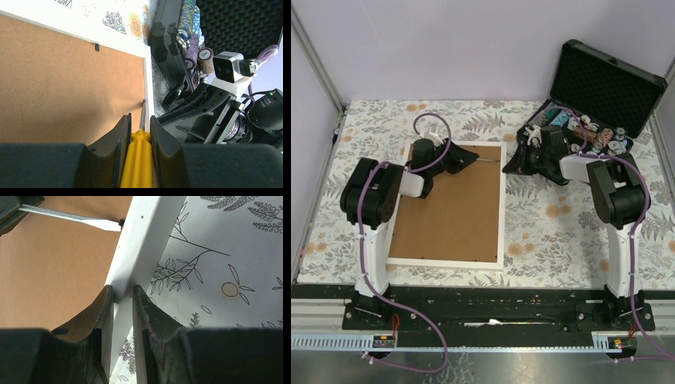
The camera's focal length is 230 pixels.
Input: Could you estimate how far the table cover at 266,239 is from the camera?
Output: 107 millimetres
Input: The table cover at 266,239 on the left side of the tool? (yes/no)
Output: no
